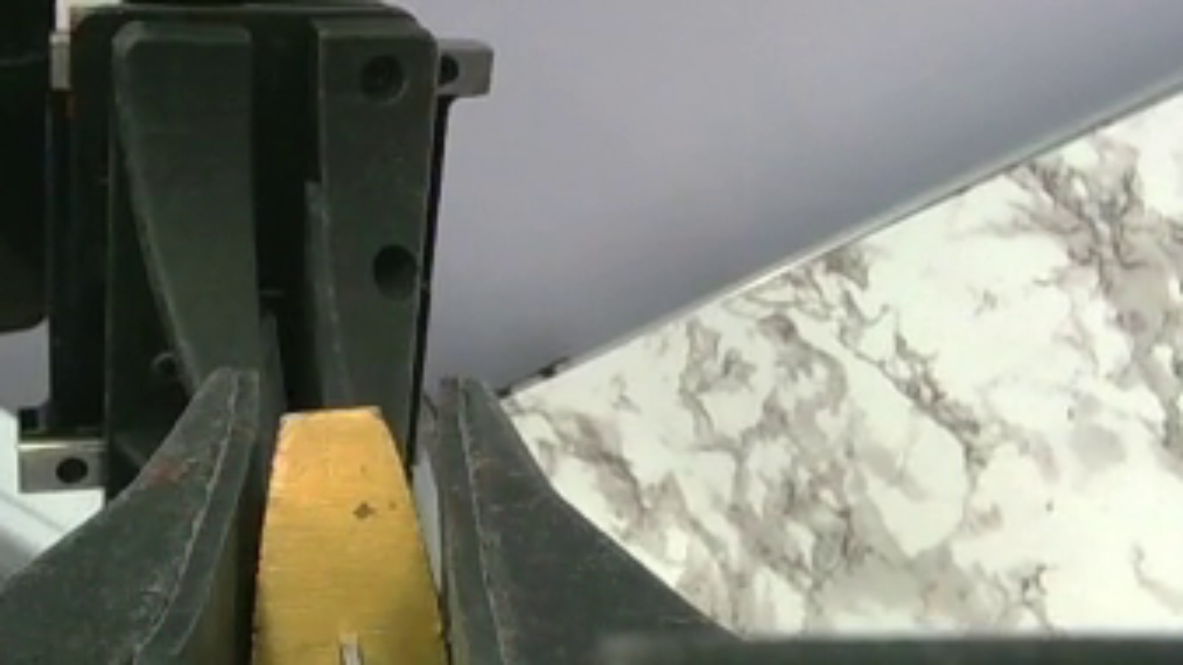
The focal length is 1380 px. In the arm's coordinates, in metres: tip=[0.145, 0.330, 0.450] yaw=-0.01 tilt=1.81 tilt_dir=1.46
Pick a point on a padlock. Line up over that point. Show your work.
Padlock: at (341, 593)
Going straight down, the gripper lands: below the picture
Gap right in the picture ≈ 0.005 m
Gap up in the picture ≈ -0.037 m, after correcting for the viewing angle (in raw pixels, the point is above the landing spot)
Picture right, in the arm's axes = (cos(yaw), sin(yaw)) = (cos(-0.01), sin(-0.01)) = (1.000, -0.010)
Picture up, in the arm's axes = (-sin(yaw), cos(yaw)) = (0.010, 1.000)
Move = gap right × picture right + gap up × picture up = 0.005 × (1.000, -0.010) + (-0.037) × (0.010, 1.000) = (0.005, -0.037) m
New position = tip + move = (0.145, 0.330) + (0.005, -0.037) = (0.150, 0.293) m
Distance to move = √(0.005² + (-0.037)²) = 0.037 m
Lined up already (within 0.02 m)? 0.037 ≥ 0.02, so no
